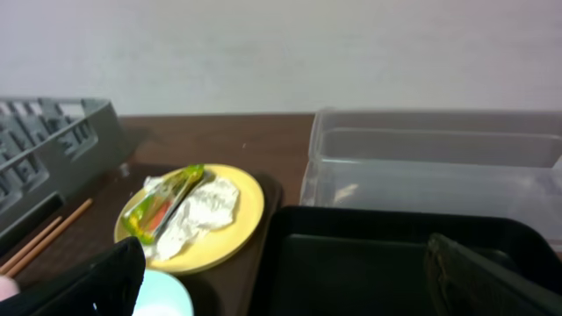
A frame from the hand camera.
In this image, is the plate located at (202, 254) less than 50 centimetres from the tips of the fingers? (yes/no)

yes

